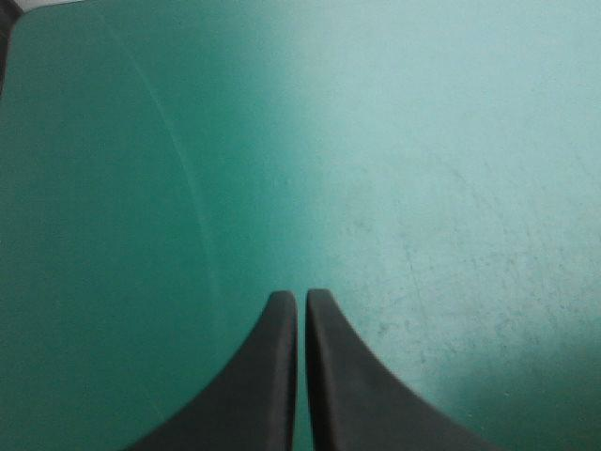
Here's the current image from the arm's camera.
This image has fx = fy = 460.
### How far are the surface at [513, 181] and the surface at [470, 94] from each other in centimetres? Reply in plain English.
~8.7 cm

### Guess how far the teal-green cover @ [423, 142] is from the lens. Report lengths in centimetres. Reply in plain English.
Estimated at 39.2 cm.

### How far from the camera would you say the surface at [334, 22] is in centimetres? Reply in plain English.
The surface at [334, 22] sits about 44.7 cm away.

